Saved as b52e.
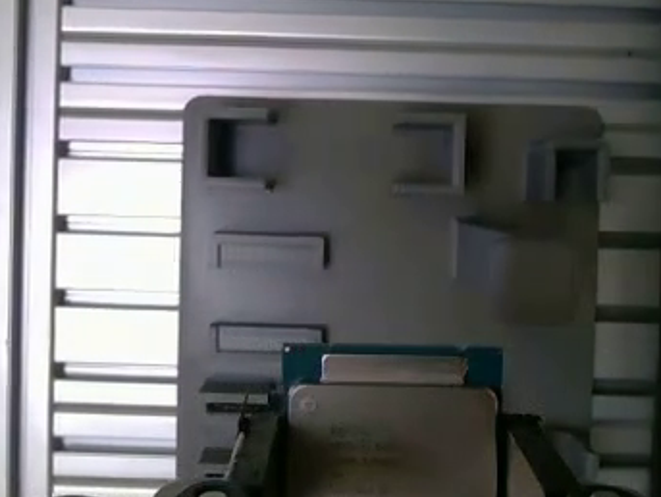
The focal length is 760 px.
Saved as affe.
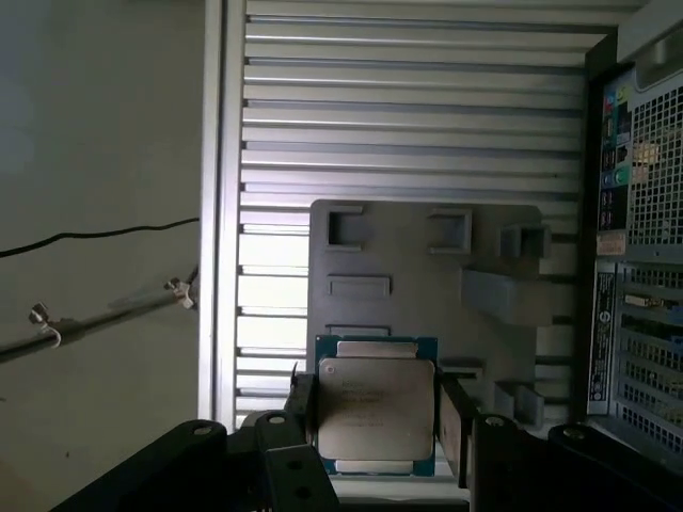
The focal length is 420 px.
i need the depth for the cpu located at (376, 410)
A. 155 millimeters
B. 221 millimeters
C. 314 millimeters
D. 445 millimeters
A
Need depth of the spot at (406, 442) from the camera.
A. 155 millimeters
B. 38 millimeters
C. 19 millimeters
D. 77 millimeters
A
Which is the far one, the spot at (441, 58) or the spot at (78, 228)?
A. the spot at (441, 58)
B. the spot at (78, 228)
B
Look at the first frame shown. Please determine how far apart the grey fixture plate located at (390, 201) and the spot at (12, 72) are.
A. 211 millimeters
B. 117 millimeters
A
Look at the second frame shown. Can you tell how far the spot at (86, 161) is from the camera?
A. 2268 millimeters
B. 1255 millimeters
B
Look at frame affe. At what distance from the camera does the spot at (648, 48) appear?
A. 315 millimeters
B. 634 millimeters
A
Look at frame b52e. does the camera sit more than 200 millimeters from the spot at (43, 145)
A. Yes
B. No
A
